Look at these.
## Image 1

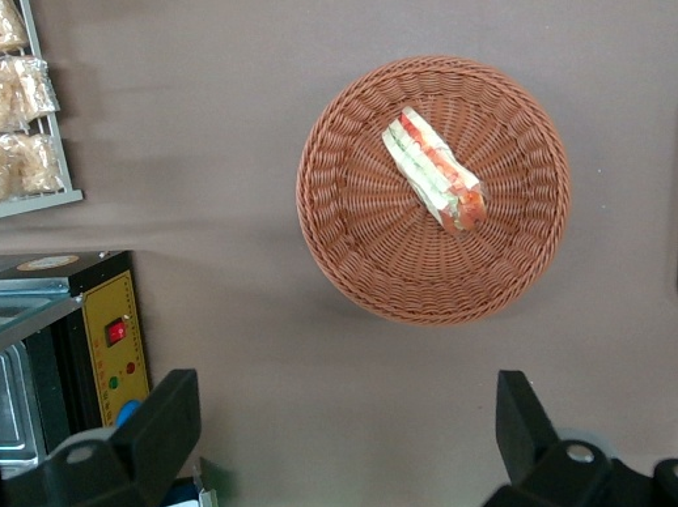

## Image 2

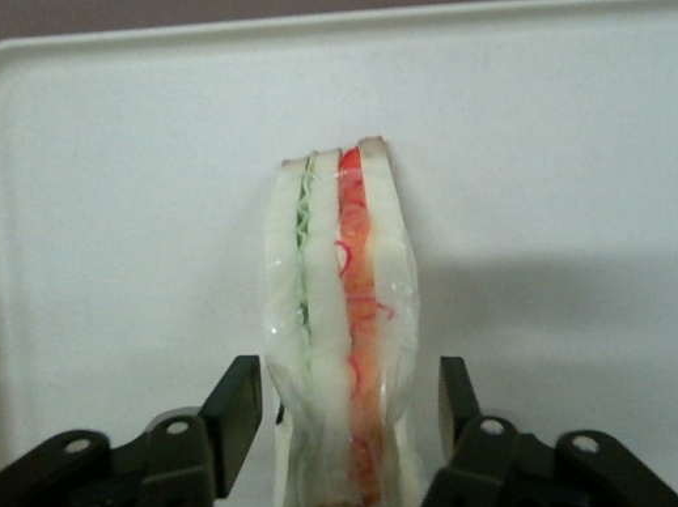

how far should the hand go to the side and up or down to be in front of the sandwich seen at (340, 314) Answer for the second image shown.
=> 0.3 centimeters left, then 2.1 centimeters up.
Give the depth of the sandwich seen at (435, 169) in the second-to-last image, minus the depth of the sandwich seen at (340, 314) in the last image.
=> 33.9 centimeters.
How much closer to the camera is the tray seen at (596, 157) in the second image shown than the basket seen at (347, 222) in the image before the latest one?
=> 38.0 centimeters.
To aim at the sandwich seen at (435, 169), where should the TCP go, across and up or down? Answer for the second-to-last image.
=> 5.9 centimeters right, then 4.1 centimeters up.
